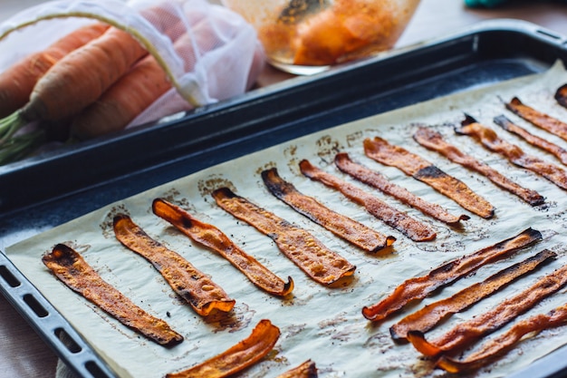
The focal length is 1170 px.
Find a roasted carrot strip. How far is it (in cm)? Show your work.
Location: (447, 274)
Endpoints: (362, 314), (538, 232)
Apparent size = √((538 - 362)² + (314 - 232)²) = 194 px
Physical size ≈ 12.0 cm
Depth = focal length × physical size / apparent size = 1170 × 12.0 / 194 = 72.4 cm
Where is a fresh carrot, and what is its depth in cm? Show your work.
Location: (139, 87)
Endpoints: (73, 138), (213, 31)
Apparent size = √((213 - 73)² + (138 - 31)²) = 176 px
Physical size ≈ 14.0 cm
Depth = focal length × physical size / apparent size = 1170 × 14.0 / 176 = 93.1 cm
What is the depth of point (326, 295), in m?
0.721
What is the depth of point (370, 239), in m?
0.763
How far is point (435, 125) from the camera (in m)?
0.896
